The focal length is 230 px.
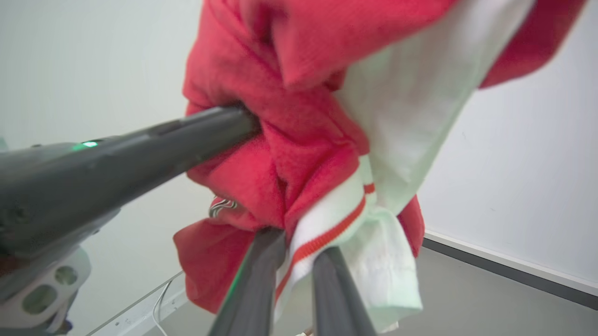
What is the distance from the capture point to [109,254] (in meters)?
0.547

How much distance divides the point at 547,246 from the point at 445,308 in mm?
300

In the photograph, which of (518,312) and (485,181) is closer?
(518,312)

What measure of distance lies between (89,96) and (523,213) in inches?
39.74

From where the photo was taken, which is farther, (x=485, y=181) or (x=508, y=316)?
(x=485, y=181)

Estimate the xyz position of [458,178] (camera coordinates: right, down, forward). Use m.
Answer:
(0.413, -0.020, 0.581)

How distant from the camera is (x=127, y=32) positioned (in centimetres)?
49.1

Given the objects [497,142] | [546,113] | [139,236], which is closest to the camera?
[546,113]

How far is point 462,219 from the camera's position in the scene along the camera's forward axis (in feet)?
1.979

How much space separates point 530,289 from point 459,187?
0.925ft

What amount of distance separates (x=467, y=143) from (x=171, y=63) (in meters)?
0.748

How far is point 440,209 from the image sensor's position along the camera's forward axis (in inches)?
24.27

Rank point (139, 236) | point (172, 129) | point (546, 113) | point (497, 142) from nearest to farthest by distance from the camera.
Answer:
point (172, 129) → point (546, 113) → point (497, 142) → point (139, 236)

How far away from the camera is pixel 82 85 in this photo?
0.460 m

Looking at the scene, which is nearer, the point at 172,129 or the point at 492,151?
the point at 172,129

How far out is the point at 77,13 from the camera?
0.429m

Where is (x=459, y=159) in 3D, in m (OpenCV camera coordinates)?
(0.403, -0.068, 0.562)

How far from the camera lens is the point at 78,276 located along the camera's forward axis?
10.4 cm

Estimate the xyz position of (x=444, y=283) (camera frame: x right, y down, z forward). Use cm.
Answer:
(34.3, 22.9, 52.4)

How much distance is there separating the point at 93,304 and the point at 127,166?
729 millimetres

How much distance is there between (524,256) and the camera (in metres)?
0.540

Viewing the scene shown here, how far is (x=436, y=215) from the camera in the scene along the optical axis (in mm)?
628

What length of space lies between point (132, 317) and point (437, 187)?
2.922 ft
